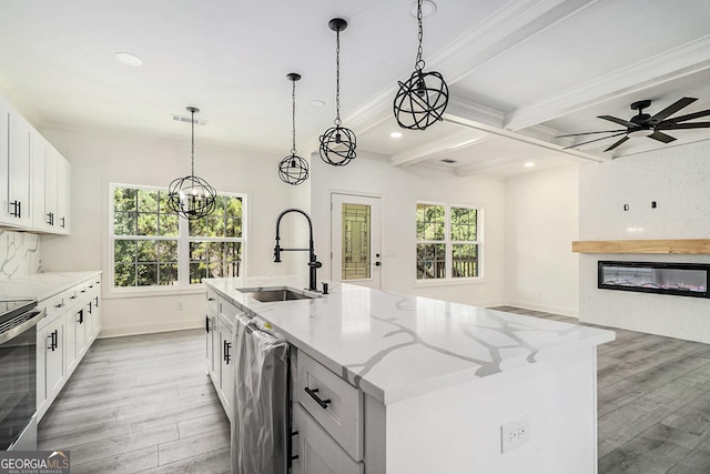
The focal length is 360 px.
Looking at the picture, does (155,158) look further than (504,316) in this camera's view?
Yes

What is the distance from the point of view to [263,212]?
5695mm

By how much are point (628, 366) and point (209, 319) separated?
4.08m

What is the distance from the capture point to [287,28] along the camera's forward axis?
2562mm

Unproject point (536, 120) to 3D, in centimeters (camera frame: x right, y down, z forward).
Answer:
(194, -125, 383)

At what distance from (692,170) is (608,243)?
1333mm

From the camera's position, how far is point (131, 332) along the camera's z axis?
4.82 metres

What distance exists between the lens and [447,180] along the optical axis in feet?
22.2

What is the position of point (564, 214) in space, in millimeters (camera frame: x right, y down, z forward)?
(3752, -398, 6434)

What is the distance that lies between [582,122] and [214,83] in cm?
417

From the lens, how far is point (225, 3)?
7.59 ft

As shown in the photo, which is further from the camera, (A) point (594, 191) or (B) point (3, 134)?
(A) point (594, 191)

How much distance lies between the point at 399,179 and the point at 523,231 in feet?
9.42

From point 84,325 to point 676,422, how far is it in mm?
5089

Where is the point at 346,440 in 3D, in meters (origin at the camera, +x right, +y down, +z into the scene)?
(-0.02, 0.55, 0.98)

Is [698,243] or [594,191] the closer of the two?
[698,243]

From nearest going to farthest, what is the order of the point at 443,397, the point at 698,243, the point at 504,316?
the point at 443,397, the point at 504,316, the point at 698,243

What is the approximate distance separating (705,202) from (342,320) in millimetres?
5493

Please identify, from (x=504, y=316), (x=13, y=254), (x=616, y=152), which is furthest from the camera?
(x=616, y=152)

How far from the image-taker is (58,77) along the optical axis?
10.7 feet

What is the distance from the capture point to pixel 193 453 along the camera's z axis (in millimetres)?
2107

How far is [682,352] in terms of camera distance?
4.14 metres

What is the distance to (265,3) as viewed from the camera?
2.31 m
